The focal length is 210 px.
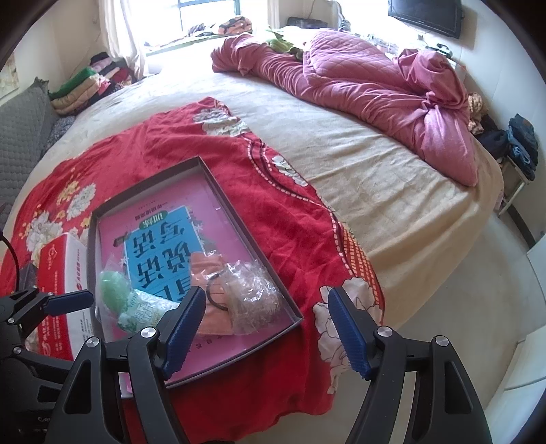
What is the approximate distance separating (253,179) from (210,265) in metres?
0.162

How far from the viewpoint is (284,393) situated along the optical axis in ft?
0.552

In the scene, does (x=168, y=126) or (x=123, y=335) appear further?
(x=168, y=126)

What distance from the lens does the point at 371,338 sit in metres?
0.072

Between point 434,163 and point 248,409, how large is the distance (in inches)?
22.10

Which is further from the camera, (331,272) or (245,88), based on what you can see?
(245,88)

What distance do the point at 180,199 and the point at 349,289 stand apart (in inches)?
10.76

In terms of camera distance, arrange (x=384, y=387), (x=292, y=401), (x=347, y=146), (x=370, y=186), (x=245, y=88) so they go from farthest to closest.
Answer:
(x=245, y=88) → (x=347, y=146) → (x=370, y=186) → (x=292, y=401) → (x=384, y=387)

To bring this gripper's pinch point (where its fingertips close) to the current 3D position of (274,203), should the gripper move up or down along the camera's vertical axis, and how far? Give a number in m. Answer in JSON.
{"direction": "up", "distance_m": 0.079}

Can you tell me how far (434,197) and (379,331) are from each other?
0.373 m

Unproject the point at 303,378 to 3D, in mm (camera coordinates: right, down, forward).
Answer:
(35, 148, 177)

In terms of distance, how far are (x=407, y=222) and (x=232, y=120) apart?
0.448 metres

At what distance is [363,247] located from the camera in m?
0.259

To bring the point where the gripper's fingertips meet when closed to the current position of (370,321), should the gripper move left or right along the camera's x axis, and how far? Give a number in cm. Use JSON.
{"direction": "right", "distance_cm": 4.5}

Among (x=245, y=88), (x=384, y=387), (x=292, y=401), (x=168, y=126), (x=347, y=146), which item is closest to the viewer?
(x=384, y=387)

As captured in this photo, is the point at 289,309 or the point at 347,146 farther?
the point at 347,146

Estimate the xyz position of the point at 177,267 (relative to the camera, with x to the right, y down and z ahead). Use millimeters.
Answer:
(-115, 42, 245)

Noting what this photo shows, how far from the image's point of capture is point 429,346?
6.3 cm

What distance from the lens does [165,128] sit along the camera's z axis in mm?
450

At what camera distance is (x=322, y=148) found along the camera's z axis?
1.238 ft

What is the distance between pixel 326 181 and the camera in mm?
325

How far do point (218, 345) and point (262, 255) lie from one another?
107mm

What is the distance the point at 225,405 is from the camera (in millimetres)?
158

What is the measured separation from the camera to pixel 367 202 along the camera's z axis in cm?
30.0

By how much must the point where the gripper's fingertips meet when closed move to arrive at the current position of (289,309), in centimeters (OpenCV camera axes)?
(1.9, 3.7, 6.8)

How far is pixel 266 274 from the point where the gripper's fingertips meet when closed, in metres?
0.084

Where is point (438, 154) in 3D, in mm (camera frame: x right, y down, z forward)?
(383, -181, 337)
